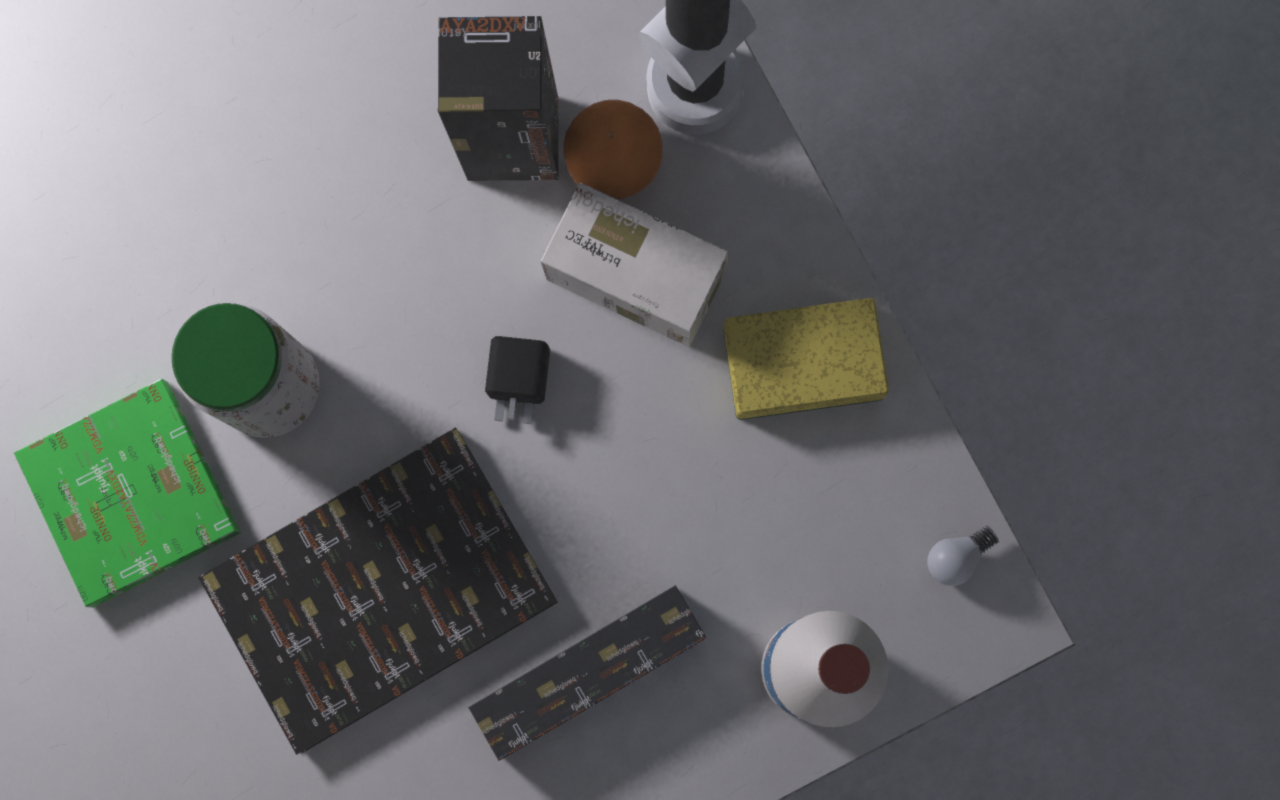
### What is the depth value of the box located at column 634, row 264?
146 centimetres

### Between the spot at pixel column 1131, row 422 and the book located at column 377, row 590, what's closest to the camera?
the book located at column 377, row 590

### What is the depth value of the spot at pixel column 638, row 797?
148 centimetres

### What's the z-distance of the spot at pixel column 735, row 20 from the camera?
139 centimetres

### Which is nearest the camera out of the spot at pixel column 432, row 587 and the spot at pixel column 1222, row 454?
the spot at pixel column 432, row 587

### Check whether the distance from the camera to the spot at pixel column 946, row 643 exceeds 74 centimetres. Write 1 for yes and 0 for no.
1

